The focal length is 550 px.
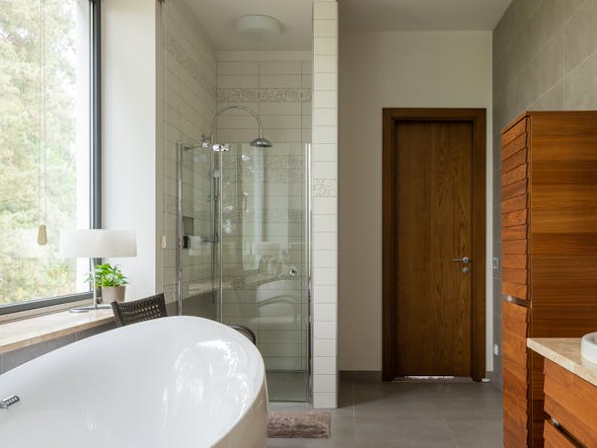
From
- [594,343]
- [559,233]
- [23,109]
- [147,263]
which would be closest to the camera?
[594,343]

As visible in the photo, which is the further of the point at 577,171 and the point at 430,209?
the point at 430,209

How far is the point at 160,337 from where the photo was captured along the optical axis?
2300 mm

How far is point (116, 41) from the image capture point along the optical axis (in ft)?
11.6

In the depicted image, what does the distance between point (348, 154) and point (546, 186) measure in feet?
7.69

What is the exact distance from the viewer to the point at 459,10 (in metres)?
3.98

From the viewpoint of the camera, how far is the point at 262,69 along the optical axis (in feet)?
15.6

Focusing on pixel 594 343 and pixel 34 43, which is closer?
pixel 594 343

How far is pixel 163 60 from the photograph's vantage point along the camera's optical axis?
3649mm

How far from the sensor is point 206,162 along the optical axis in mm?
3828

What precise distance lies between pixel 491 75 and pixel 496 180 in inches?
34.1

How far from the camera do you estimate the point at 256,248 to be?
3.74 m

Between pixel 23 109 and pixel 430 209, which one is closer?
pixel 23 109

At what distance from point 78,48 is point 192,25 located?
42.4 inches

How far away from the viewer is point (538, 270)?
7.15 feet

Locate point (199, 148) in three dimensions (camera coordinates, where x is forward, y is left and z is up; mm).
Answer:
(3847, 668, 514)

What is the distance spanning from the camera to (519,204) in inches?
92.1

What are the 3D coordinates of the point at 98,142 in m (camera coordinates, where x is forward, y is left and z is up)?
(3.49, 1.22, 0.49)

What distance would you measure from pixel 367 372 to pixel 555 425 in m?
2.74

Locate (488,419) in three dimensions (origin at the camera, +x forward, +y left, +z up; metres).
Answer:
(3.23, -1.17, -1.20)

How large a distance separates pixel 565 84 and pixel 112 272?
2.62m

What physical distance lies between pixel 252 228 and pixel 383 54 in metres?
1.84

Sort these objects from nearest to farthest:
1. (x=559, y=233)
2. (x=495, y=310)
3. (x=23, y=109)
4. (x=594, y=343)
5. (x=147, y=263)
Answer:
(x=594, y=343) → (x=559, y=233) → (x=23, y=109) → (x=147, y=263) → (x=495, y=310)
